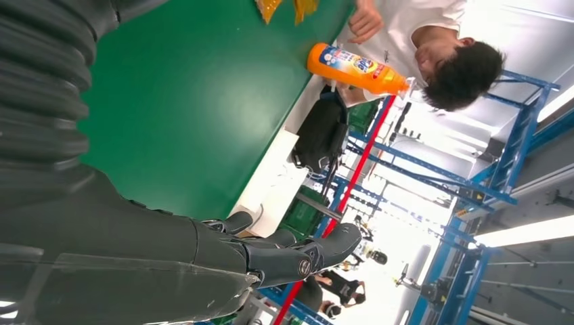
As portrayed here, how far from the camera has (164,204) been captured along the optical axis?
545 millimetres

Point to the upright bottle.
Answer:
(352,68)

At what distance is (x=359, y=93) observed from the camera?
0.96 m

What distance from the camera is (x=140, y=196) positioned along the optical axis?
483 mm
